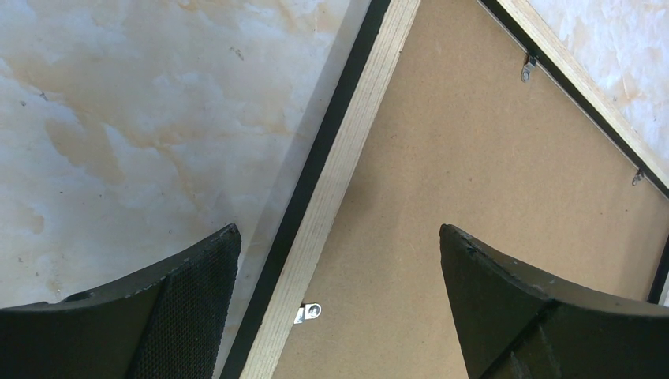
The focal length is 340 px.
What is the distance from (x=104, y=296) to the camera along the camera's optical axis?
7.3 centimetres

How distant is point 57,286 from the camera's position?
0.407 ft

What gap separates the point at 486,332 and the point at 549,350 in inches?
1.22

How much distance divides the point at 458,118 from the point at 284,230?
126 mm

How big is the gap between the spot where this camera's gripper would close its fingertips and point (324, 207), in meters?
0.014

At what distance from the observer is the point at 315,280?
0.175 meters

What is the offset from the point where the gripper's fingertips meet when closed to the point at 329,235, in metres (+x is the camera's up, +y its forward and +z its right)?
(-0.004, 0.027, -0.005)

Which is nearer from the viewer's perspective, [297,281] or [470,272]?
[470,272]

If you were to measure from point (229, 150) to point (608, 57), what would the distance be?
0.320 m

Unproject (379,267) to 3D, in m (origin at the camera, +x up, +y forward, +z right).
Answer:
(-0.044, 0.195, 0.023)

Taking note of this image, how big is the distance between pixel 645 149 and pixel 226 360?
369 millimetres

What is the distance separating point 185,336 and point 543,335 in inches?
3.58

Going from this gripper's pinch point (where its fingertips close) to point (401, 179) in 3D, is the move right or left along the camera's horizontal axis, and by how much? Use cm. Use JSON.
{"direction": "right", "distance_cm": 3.5}

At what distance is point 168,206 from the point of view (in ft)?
0.455

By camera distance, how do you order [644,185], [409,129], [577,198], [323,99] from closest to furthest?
[323,99] < [409,129] < [577,198] < [644,185]

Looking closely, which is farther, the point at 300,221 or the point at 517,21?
the point at 517,21

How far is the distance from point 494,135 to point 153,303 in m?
0.213

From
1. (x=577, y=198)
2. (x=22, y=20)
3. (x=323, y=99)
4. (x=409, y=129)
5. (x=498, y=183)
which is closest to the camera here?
(x=22, y=20)

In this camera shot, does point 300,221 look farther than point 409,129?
No

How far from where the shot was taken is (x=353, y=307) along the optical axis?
0.189 meters

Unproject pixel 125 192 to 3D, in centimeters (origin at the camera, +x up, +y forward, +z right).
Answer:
(-0.1, 13.1, -8.3)

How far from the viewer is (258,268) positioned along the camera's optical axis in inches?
6.31

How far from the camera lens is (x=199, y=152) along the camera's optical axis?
0.142m

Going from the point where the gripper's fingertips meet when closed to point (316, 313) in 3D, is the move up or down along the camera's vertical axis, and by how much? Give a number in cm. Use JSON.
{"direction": "down", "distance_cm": 4.5}

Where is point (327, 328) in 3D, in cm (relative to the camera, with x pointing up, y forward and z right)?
(-7.5, 18.2, -0.7)

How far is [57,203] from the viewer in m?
0.121

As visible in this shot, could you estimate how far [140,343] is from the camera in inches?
2.91
